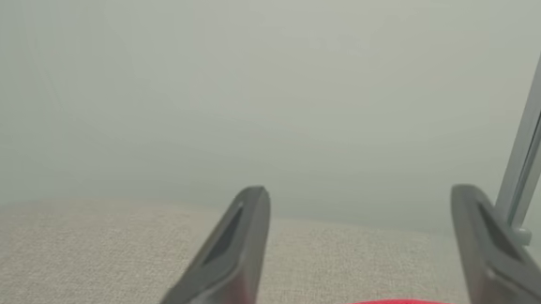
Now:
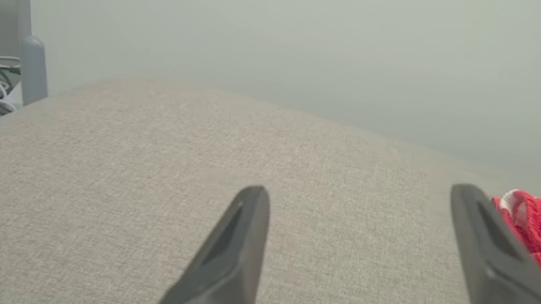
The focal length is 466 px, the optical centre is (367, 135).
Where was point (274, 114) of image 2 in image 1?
[179, 230]
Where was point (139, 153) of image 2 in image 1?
out of view
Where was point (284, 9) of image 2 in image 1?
[190, 95]
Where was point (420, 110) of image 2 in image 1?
[352, 174]
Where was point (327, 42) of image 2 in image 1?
[243, 121]
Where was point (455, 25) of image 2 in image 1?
[371, 85]
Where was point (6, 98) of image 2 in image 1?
out of view
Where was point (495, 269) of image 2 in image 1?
on the gripper
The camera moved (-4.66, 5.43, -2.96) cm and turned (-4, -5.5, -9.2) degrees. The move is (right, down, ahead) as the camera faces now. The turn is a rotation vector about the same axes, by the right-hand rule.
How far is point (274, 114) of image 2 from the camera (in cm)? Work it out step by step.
Match in image 1: (179, 230)
Lens distortion: small
With the camera's turn undone = (179, 230) rotated by (4, 5.5, 9.2) degrees = (221, 168)
Shift in y = 168 − 114 = 54 px
Pixels from centre = 168 − 135 = 33 px
Depth = (focal length × move down − pixels from centre × move ahead) ÷ shift = (466 × 5.43 − 33 × (-2.96)) ÷ 54 = (2530.38 − (-97.68)) ÷ 54 = 2628.06 ÷ 54 = 48.7 cm
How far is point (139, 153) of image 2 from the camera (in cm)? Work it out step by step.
Match in image 1: out of view, so can't triangulate
Estimated depth ≈ 36.1 cm
